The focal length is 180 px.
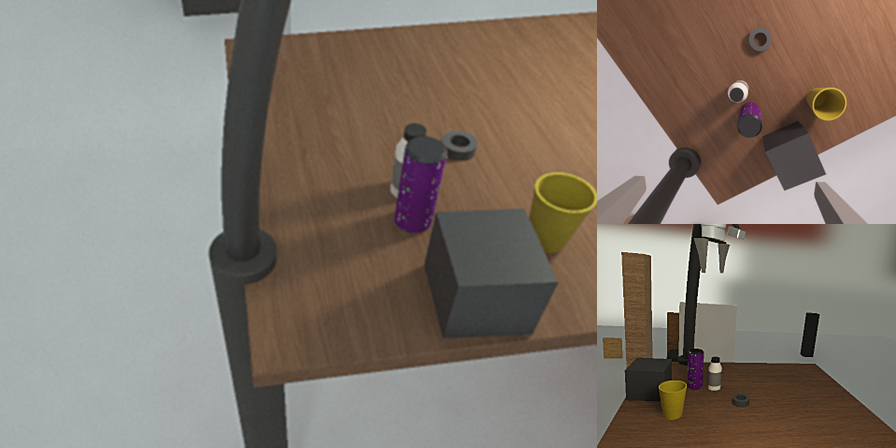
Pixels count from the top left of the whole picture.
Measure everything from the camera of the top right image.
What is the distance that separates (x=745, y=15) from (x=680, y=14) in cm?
16.0

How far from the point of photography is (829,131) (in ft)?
1.694

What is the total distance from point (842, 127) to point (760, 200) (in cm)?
131.9

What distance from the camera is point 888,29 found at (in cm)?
44.9

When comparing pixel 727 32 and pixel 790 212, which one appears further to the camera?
pixel 790 212

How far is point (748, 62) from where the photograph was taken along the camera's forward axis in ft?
1.571

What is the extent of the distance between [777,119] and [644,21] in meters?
0.428

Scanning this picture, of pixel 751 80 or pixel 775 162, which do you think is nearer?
pixel 775 162

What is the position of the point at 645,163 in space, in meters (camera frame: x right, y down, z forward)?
(-0.848, 0.428, 1.558)

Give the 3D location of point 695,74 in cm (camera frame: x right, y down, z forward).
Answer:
(-13.5, -10.0, 49.1)

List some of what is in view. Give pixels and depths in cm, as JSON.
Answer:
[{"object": "cup", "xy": [827, 102], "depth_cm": 48.0}, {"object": "can", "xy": [749, 120], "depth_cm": 37.7}, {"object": "bottle", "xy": [738, 92], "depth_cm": 38.6}, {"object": "box", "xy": [792, 156], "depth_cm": 42.9}]

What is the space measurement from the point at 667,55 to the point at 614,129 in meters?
1.361

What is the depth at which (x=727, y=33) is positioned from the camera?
463 mm

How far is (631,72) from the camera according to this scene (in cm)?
49.5

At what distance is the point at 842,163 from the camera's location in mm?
1500

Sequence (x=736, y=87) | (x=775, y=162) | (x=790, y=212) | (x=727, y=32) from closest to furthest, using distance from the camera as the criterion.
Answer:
(x=736, y=87) → (x=775, y=162) → (x=727, y=32) → (x=790, y=212)

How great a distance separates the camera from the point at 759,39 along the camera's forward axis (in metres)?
0.465

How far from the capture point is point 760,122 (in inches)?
14.89
